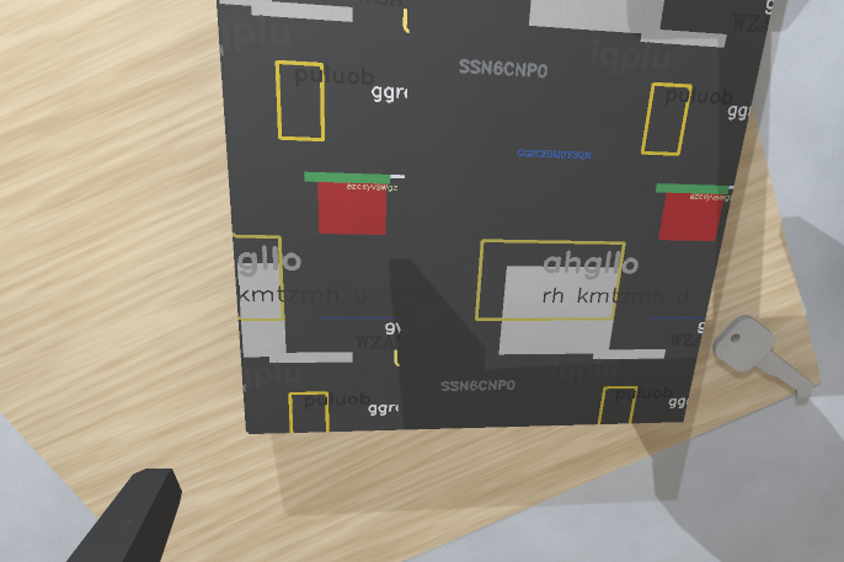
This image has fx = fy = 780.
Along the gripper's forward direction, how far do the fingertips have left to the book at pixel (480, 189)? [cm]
About 11.8 cm.
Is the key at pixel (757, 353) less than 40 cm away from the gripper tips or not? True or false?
true
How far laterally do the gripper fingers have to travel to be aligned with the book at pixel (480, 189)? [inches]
About 0.5 in to the left, I think.
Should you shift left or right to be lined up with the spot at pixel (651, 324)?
The answer is right.
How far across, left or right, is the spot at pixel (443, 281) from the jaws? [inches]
About 0.9 in to the left.
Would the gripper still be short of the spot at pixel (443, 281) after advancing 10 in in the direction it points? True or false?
false
